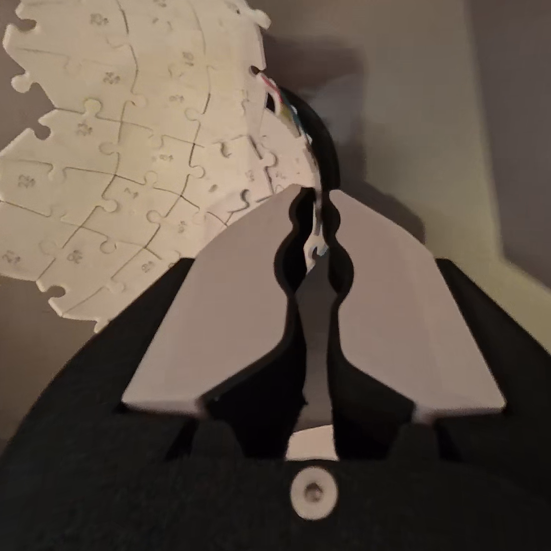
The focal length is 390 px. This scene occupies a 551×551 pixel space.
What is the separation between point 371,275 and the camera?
8.8cm

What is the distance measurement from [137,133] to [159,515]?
14.4 cm

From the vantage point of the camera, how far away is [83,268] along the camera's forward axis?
0.537 feet

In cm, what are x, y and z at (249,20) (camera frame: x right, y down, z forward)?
(-0.8, -8.0, 11.2)

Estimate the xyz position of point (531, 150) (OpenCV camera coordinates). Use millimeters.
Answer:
(98, -48, 132)

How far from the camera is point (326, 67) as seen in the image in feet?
0.498

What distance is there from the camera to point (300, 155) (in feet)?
0.416

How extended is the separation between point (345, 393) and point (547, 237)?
4.62 inches

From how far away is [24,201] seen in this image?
0.503 feet

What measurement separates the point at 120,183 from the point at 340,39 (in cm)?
10.9

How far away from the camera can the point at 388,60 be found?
0.467ft

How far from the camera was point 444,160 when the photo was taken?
144mm

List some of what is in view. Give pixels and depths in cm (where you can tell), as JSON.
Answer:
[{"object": "black ring", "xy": [325, 153]}, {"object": "shell", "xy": [136, 61], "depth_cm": 13.8}]

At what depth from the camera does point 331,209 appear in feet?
0.367
